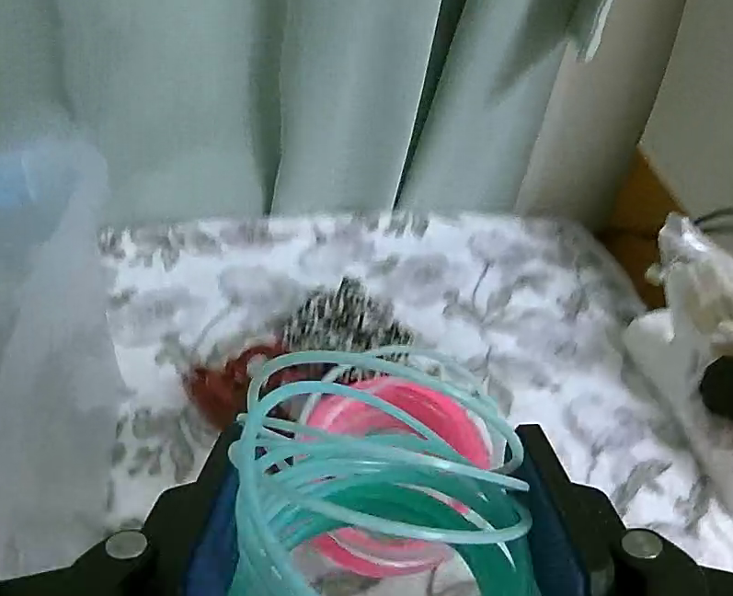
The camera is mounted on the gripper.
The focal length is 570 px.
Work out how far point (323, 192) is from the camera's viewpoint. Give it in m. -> About 0.467 metres.
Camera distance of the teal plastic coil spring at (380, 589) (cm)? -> About 27.3 centimetres.
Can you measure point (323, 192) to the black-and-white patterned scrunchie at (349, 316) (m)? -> About 0.133 metres.
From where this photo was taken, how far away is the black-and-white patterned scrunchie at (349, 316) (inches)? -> About 15.1 inches.
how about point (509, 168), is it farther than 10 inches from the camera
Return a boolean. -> True
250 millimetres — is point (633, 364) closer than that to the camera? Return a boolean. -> False
